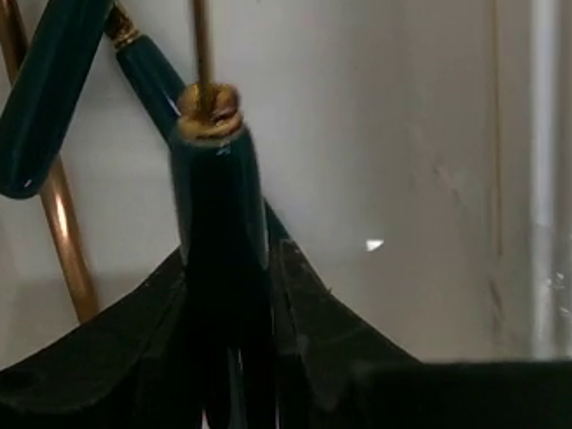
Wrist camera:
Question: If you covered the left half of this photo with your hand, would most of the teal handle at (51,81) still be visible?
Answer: no

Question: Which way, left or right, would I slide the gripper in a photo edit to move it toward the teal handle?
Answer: left

